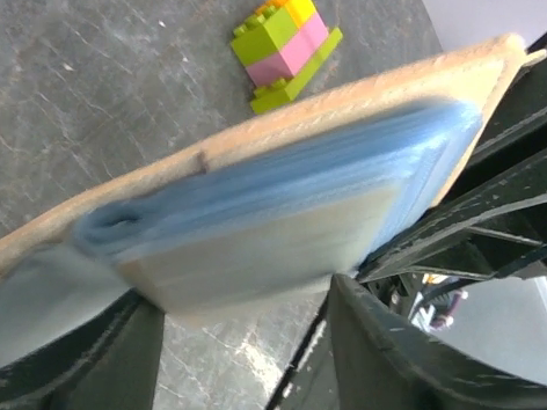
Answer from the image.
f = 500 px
<question>If I'm looking through this camera, how far away is the spot at pixel (186, 11)?
(1) 308 mm
(2) 144 mm</question>
<answer>1</answer>
<question>Along the viewing direction, how far away is the spot at pixel (55, 83)?
(1) 50 mm
(2) 236 mm
(3) 109 mm</question>
<answer>2</answer>
<question>Could you estimate how much farther the spot at pixel (345, 48) is from the camera than the spot at pixel (364, 148)?
(1) 362 mm
(2) 68 mm
(3) 118 mm
(4) 207 mm</question>
<answer>1</answer>
<question>From where this photo was taken, how far away is the spot at pixel (106, 26)?
(1) 577 mm
(2) 1267 mm
(3) 263 mm</question>
<answer>3</answer>
